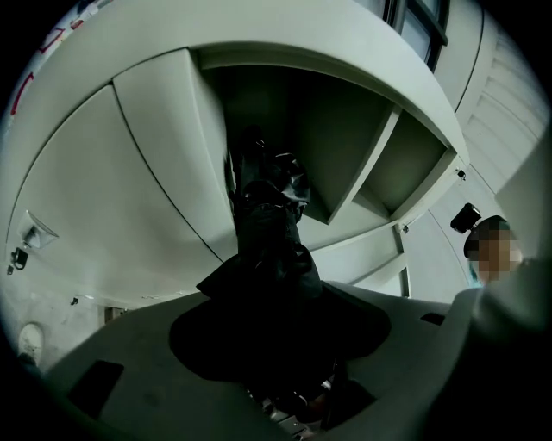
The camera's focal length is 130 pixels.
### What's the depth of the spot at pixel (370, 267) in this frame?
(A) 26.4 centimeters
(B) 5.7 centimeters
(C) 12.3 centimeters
A

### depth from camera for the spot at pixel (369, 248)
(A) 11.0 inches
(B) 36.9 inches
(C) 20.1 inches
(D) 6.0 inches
A

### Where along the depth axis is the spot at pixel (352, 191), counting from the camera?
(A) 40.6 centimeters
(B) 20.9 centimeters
B

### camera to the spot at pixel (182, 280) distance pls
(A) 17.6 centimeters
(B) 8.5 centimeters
A

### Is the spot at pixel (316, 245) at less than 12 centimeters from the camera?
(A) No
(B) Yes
A

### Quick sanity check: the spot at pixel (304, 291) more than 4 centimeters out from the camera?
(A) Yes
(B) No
A

